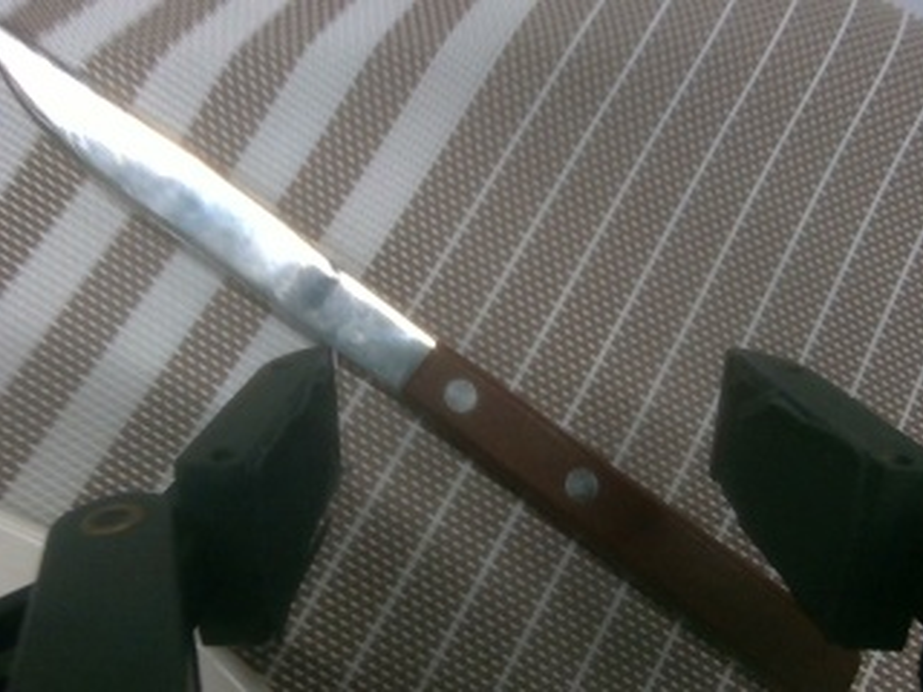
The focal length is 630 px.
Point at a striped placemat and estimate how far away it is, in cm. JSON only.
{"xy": [633, 183], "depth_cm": 13.9}
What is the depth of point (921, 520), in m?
0.065
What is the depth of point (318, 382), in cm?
8.7
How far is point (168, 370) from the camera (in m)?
0.123
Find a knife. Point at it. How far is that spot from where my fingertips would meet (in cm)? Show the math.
Where the fingertips would meet: at (518, 382), depth ≈ 11.2 cm
Knife: at (661, 555), depth ≈ 11.8 cm
Ahead = object depth - fingertip depth = 11.8 - 11.2 = 0.6 cm
Right of the fingertips ≈ 2.8 cm
Down from the fingertips ≈ 3.3 cm
Distance = sqrt(ahead^2 + right^2 + down^2) = sqrt(0.6^2 + 2.8^2 + 3.3^2) = 4.4 cm
